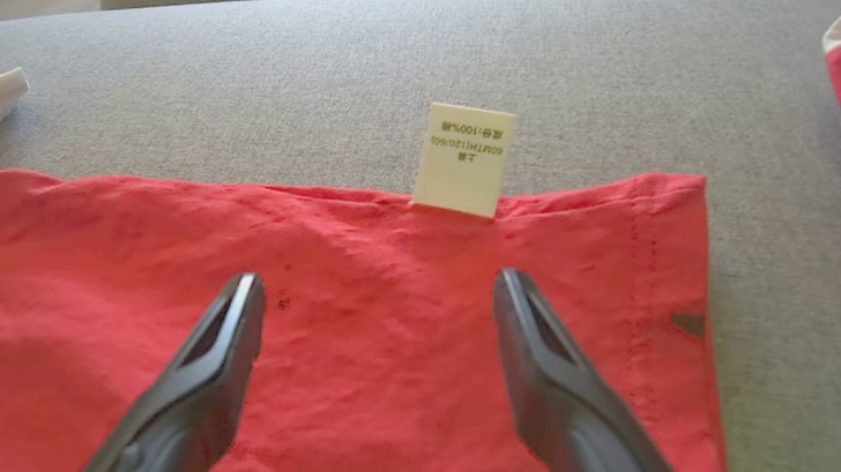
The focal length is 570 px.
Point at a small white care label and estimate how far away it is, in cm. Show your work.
Location: (464, 159)
Opposite edges: (454, 210), (474, 108)
Span in pixels = sqrt((474 - 454)^2 + (210 - 108)^2) = 104 px
Real span ≈ 3.1 cm
Depth = focal length * real span / span in pixels = 570 * 3.1 / 104 = 17.0 cm
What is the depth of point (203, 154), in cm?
22.9
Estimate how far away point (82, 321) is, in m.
0.172
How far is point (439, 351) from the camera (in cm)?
14.8
